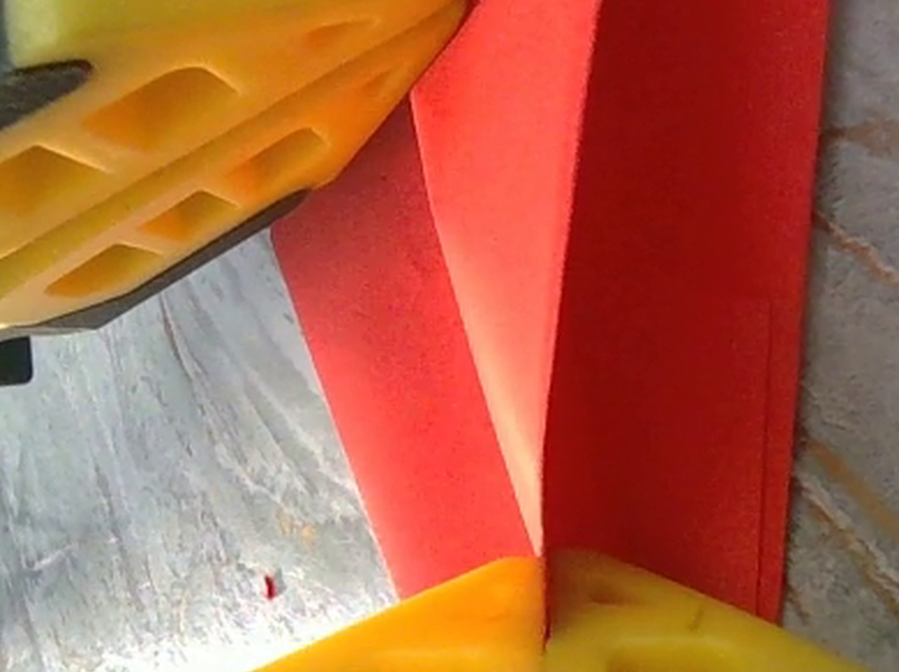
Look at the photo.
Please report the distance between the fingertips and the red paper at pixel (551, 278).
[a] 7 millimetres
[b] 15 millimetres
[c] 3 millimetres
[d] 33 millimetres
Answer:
d
